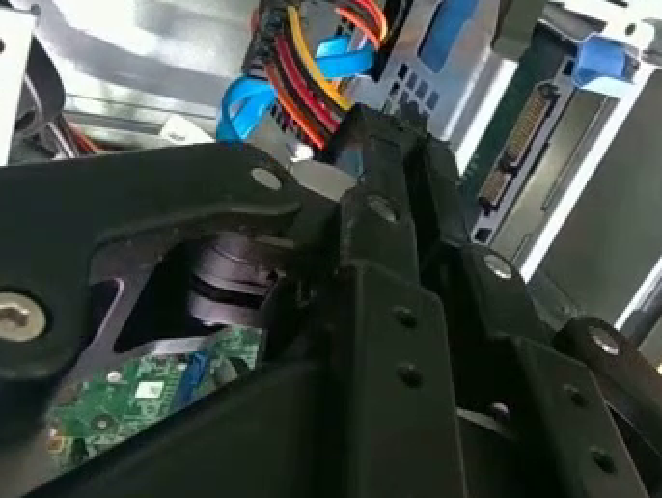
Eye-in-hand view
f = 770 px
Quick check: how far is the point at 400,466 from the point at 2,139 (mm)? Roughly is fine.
I get 105 mm.
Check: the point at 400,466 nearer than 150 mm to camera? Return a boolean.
true
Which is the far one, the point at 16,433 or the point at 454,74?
The point at 454,74 is the more distant one.
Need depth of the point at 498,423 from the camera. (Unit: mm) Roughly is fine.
The depth is 96 mm.
